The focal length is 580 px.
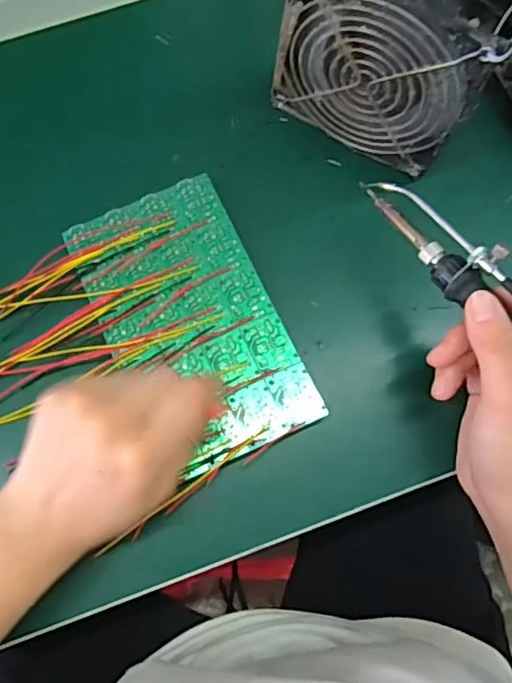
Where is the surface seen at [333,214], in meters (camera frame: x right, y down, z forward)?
(0.051, -0.086, 0.398)

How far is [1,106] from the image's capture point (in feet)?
1.323

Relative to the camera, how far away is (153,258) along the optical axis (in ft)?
1.188

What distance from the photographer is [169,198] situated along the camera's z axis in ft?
1.222

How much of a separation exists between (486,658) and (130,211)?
1.408ft

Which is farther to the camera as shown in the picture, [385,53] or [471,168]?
[471,168]

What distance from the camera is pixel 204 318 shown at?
35.5cm

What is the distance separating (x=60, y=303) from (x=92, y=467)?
0.134 m

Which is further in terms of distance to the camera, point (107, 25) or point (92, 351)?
point (107, 25)

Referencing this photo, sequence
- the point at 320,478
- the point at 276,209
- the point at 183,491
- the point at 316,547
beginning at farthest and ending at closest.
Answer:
the point at 316,547
the point at 276,209
the point at 320,478
the point at 183,491

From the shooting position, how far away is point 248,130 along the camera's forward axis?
0.408 meters

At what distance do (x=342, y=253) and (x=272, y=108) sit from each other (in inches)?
4.64

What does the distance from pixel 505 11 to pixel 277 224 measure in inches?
6.67

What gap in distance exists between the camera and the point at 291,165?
1.328 feet

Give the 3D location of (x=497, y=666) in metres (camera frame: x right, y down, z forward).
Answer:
(0.181, 0.245, 0.466)

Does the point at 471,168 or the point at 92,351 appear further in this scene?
the point at 471,168

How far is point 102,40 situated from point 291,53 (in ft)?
0.513

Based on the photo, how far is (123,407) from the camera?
26.2 cm

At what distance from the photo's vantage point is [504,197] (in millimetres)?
411

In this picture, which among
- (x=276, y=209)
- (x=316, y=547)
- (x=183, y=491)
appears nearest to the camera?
(x=183, y=491)

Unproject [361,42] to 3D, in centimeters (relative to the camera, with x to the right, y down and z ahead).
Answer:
(5.8, -16.8, 32.8)

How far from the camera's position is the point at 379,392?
1.233ft

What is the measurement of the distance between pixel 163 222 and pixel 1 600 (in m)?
0.233
